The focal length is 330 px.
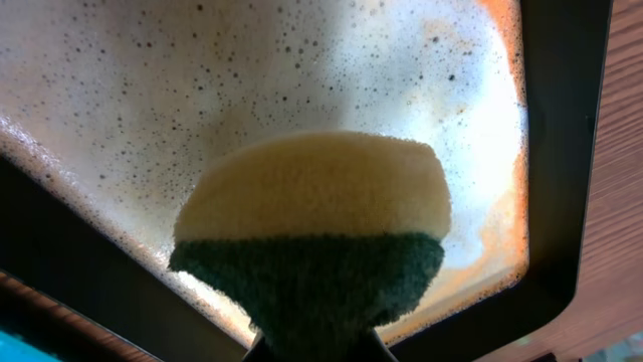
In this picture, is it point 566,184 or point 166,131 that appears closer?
point 166,131

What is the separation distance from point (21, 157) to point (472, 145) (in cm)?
16.9

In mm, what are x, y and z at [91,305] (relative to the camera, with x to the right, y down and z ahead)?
(-75, 41, 106)

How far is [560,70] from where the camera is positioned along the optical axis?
0.375 feet

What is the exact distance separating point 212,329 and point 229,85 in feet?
0.38

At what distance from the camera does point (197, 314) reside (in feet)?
0.50

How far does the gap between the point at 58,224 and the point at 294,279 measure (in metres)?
0.09

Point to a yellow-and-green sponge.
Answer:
(312, 231)

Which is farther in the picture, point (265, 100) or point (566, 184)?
point (566, 184)

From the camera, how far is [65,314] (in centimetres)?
15.3

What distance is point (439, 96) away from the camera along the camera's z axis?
5.06 inches

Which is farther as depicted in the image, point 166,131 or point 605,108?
point 605,108

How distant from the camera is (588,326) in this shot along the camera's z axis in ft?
1.07

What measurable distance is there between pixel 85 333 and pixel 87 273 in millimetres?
79

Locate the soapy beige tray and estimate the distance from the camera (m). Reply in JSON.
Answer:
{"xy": [251, 81], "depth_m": 0.108}

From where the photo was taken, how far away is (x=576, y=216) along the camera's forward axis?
0.15m

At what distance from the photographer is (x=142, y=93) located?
0.10 m

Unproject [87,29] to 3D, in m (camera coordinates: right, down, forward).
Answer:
(-0.064, -0.042, 0.090)

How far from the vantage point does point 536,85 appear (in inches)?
5.02
